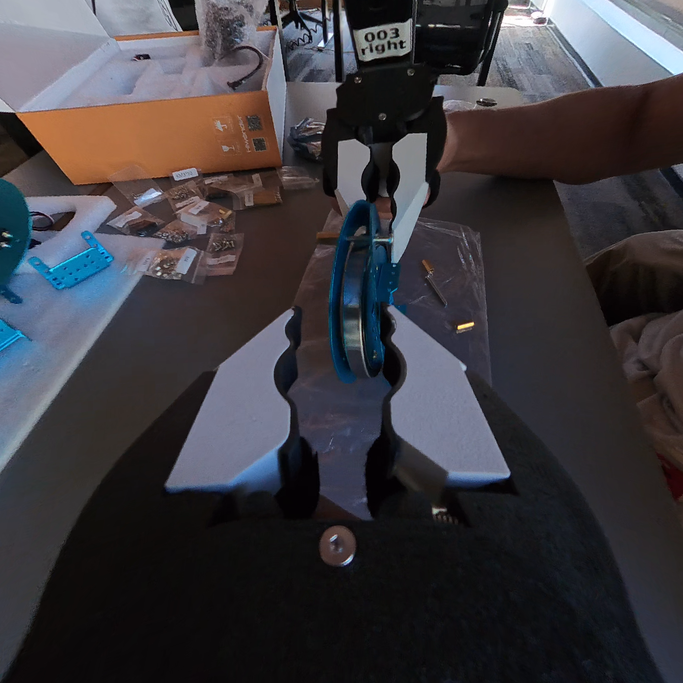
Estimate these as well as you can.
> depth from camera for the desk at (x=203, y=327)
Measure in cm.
roughly 27.1 cm
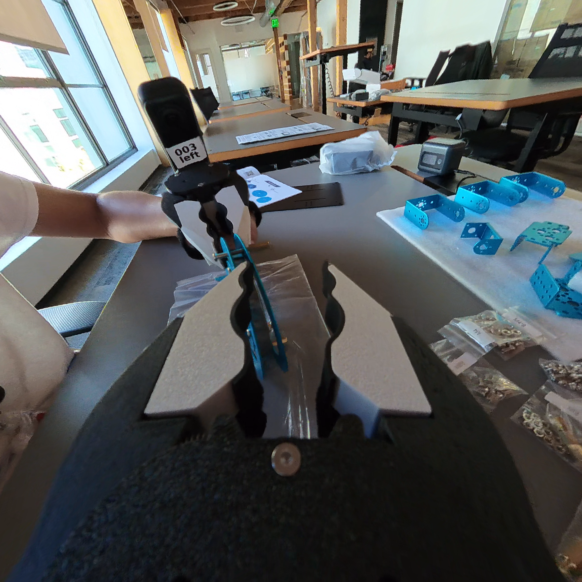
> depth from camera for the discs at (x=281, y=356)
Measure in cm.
roughly 16.7 cm
